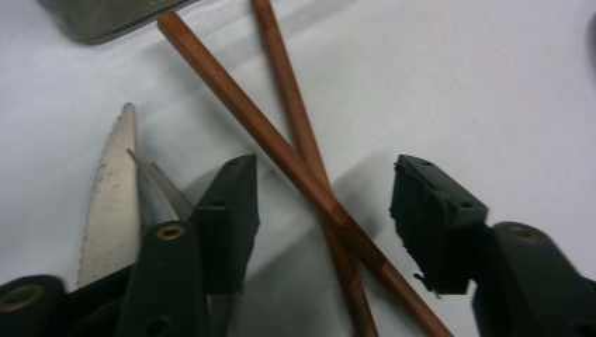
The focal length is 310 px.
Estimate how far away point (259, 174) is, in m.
0.113
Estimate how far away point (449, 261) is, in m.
0.072
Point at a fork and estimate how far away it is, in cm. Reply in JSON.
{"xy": [159, 188], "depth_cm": 10.2}
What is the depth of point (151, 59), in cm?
11.8
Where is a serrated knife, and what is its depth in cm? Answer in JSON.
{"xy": [113, 204], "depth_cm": 9.5}
